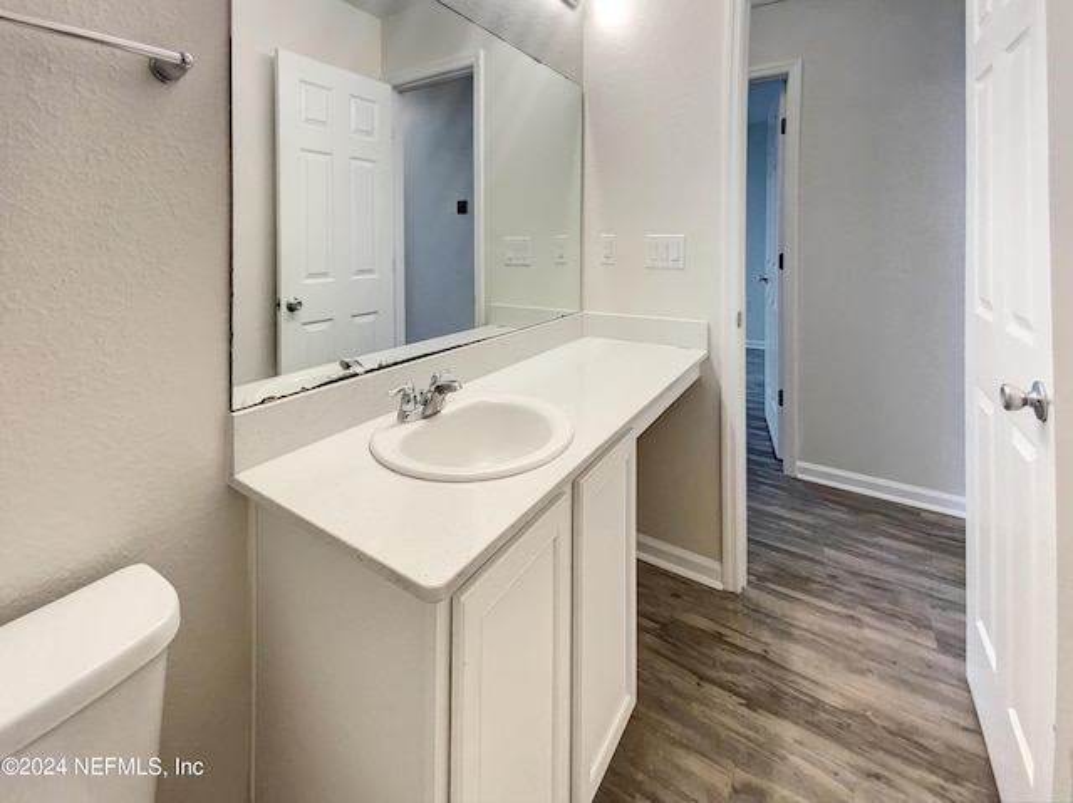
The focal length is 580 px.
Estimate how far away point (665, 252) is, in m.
2.01
